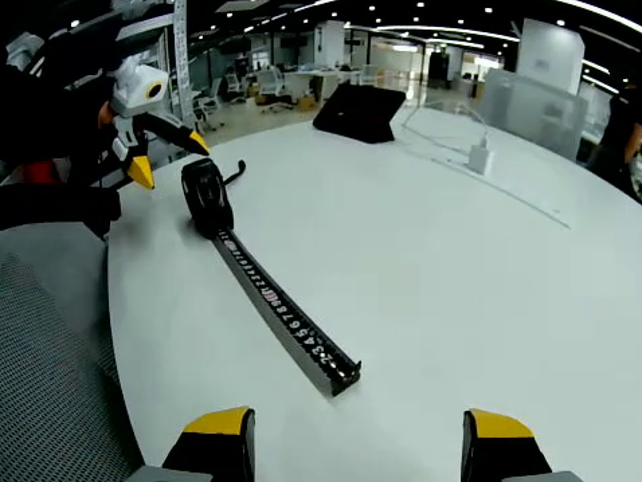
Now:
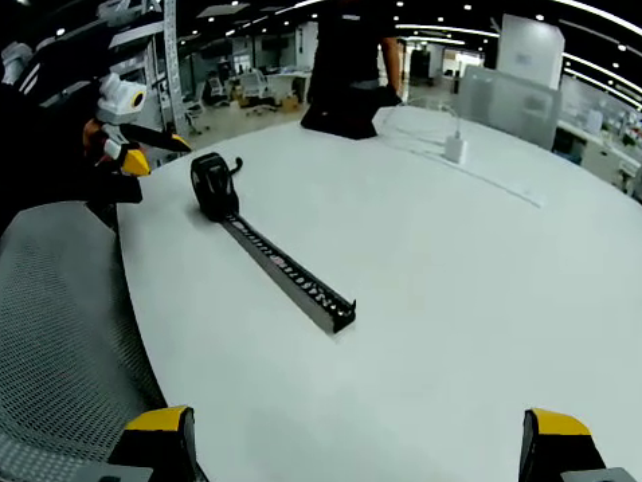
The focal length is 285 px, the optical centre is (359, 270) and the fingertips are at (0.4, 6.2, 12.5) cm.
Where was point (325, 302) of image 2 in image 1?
[324, 358]
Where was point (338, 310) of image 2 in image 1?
[339, 370]
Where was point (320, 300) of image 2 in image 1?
[317, 354]
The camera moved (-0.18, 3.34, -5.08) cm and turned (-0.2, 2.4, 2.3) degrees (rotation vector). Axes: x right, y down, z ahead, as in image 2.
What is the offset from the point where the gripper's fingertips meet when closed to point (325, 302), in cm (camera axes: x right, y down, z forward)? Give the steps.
In image 1: (324, 358)
Lens distortion: small
With the camera's turn undone = (324, 358) rotated by (0.2, -2.4, -2.3) degrees = (315, 359)
Parallax in y = 359 - 302 = 57 px
Pixels from centre = 359 - 270 = 89 px
Depth = (focal length · move down - pixels from centre · move ahead) / parallax = (285 · 3.34 - 89 · (-5.08)) / 57 = (951.9 - (-452.12)) / 57 = 1404.02 / 57 = 24.6 cm
Right of the camera = (x - centre x) · depth / focal length = (325 - 359) · 24.6 / 285 = -2.9 cm
Down from the camera = (y - centre y) · depth / focal length = (302 - 270) · 24.6 / 285 = 2.8 cm
From the fingertips = (right, down, depth) - fingertips = (-2.9, 2.8, 24.6) - (0.4, 6.2, 12.5) = (-3.3, -3.4, 12.1) cm
Between the fingers? no
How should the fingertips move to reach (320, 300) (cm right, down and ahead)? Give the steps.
In image 1: (317, 354)
Lens distortion: small
With the camera's turn undone = (317, 354) rotated by (0.2, -2.4, -2.3) degrees = (308, 355)
Parallax in y = 355 - 300 = 55 px
Pixels from centre = 355 - 270 = 85 px
Depth = (focal length · move down - pixels from centre · move ahead) / parallax = (285 · 3.34 - 85 · (-5.08)) / 55 = (951.9 - (-431.8)) / 55 = 1383.7 / 55 = 25.2 cm
Right of the camera = (x - centre x) · depth / focal length = (320 - 359) · 25.2 / 285 = -3.4 cm
Down from the camera = (y - centre y) · depth / focal length = (300 - 270) · 25.2 / 285 = 2.7 cm
From the fingertips = (right, down, depth) - fingertips = (-3.4, 2.7, 25.2) - (0.4, 6.2, 12.5) = (-3.8, -3.5, 12.7) cm
Between the fingers? no
